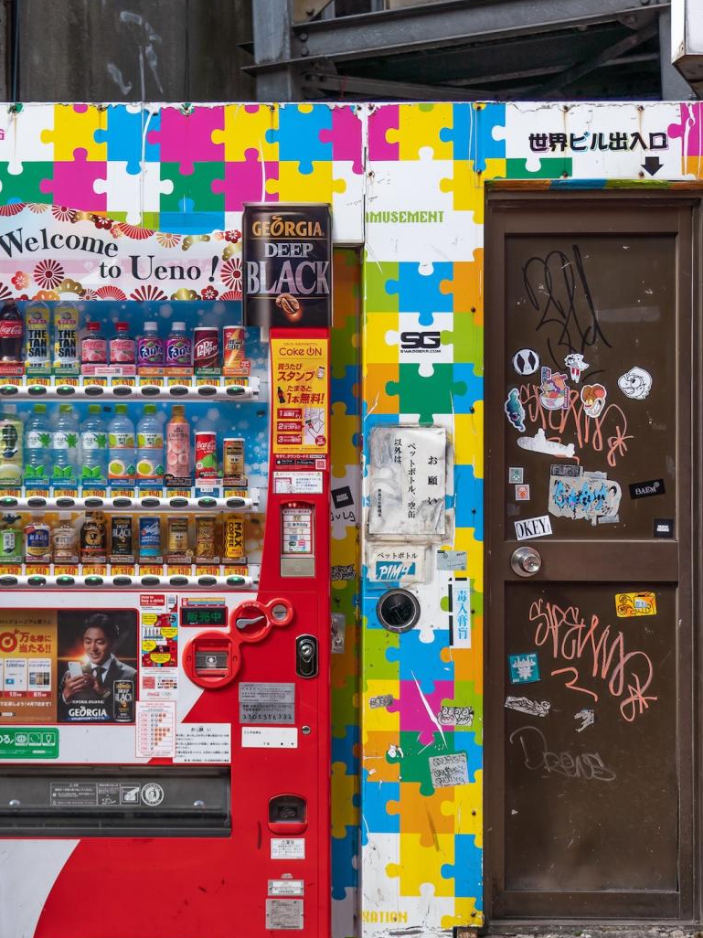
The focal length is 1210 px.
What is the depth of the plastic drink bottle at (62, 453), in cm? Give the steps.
Opposite edges: (64, 404), (64, 491)
Actual size ≈ 32.6 cm
Apparent size = 491 − 404 = 87 px
Depth = focal length × actual size ÷ apparent size = 1210 × 32.6 ÷ 87 = 453.4 cm
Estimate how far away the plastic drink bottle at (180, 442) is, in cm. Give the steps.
Opposite edges: (178, 405), (178, 488)
Actual size ≈ 30.8 cm
Apparent size = 488 − 405 = 83 px
Depth = focal length × actual size ÷ apparent size = 1210 × 30.8 ÷ 83 = 449.0 cm
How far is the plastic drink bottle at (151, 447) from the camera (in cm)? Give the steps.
Opposite edges: (150, 405), (149, 489)
Actual size ≈ 31.4 cm
Apparent size = √((150 − 149)² + (489 − 405)²) = 84 px
Depth = focal length × actual size ÷ apparent size = 1210 × 31.4 ÷ 84 = 452.3 cm
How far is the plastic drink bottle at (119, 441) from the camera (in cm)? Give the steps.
Opposite edges: (121, 404), (121, 486)
Actual size ≈ 30.4 cm
Apparent size = 486 − 404 = 82 px
Depth = focal length × actual size ÷ apparent size = 1210 × 30.4 ÷ 82 = 448.6 cm
